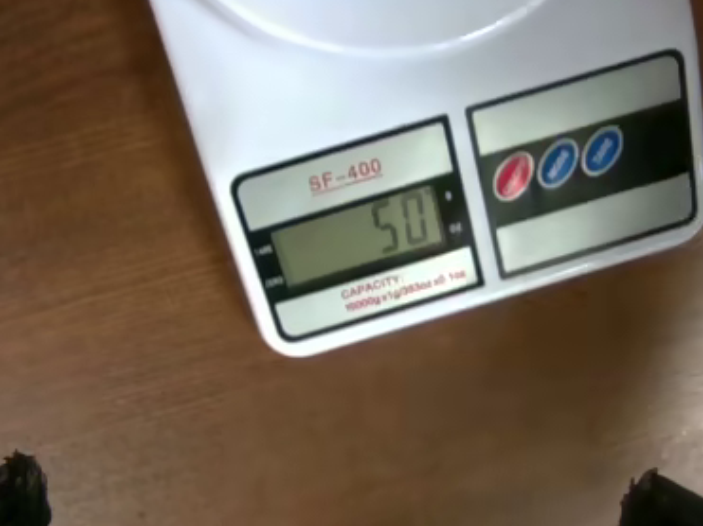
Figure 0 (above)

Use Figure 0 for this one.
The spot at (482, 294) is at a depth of 20.1 cm.
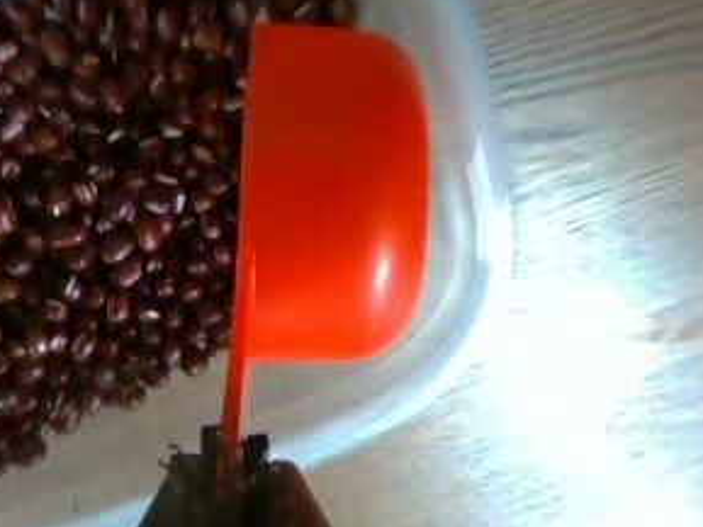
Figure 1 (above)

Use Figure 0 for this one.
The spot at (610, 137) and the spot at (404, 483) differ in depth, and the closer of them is the spot at (610, 137).
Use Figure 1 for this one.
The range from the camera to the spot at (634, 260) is 26.4 cm.
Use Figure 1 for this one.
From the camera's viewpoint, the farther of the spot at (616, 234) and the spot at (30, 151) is the spot at (616, 234).
